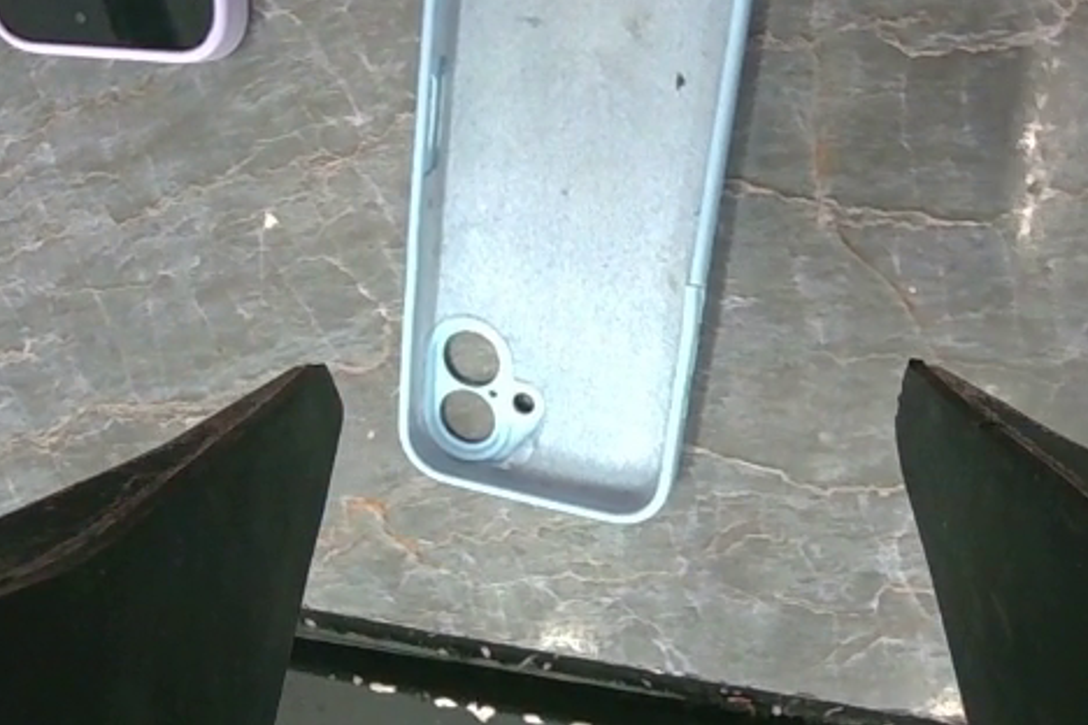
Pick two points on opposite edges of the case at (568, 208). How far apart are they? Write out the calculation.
Real span ≈ 7.9 cm
Opposite edges: (413, 187), (715, 228)
Span in the image = √((715 - 413)² + (228 - 187)²) = 305 px
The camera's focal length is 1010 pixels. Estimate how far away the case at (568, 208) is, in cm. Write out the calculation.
Distance = focal length × real span / span in the image = 1010 × 7.9 / 305 = 26.2 cm
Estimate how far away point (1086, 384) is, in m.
0.235
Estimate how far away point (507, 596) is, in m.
0.292
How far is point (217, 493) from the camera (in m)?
0.106
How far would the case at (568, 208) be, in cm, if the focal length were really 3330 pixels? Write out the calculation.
Distance = focal length × real span / span in the image = 3330 × 7.9 / 305 = 86.3 cm
